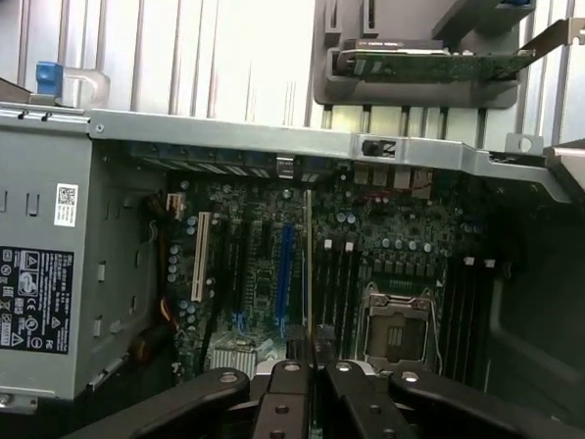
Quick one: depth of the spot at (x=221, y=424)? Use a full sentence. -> Measured from the camera, the spot at (x=221, y=424) is 9.4 cm away.
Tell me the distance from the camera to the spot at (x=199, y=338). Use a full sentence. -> From the viewpoint of this photo, the spot at (x=199, y=338) is 38.5 cm away.
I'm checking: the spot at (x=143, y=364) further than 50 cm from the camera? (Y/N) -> N
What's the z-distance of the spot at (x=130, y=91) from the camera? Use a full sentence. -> The distance from the camera to the spot at (x=130, y=91) is 39.2 cm.
